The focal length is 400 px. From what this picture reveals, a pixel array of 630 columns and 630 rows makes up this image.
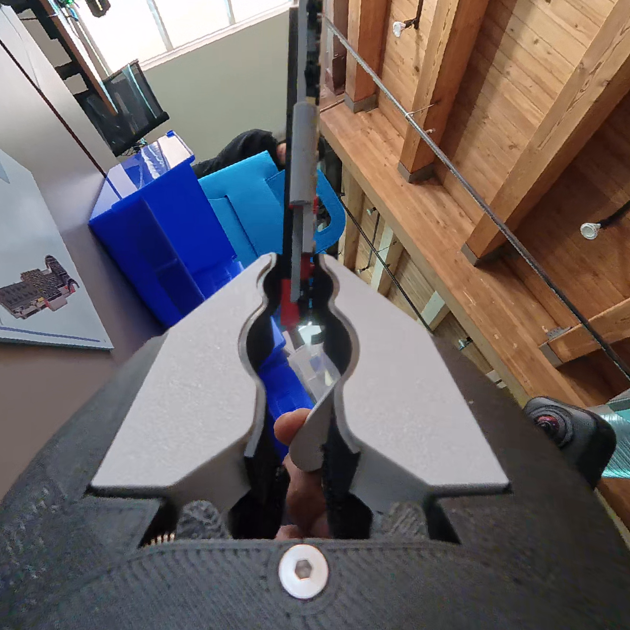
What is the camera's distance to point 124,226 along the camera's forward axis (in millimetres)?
315

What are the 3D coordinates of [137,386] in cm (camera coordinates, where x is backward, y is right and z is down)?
(-8.1, -3.6, 1.4)

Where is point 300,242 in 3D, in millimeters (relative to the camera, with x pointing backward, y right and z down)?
(-130, -5, -24)

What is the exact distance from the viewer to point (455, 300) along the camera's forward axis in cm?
413.8

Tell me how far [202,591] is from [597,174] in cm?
351.0

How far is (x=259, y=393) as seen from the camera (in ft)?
0.264

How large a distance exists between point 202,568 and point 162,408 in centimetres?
3.3

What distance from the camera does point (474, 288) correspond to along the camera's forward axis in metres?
4.108

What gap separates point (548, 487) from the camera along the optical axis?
66 mm

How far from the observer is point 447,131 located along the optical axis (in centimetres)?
397.0

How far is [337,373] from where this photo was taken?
5.188ft

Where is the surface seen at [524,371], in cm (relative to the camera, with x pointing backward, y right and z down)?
(-381.9, 194.1, 51.3)

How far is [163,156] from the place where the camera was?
391mm

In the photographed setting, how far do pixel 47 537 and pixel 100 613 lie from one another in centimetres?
1.7

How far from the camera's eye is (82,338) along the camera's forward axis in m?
0.205
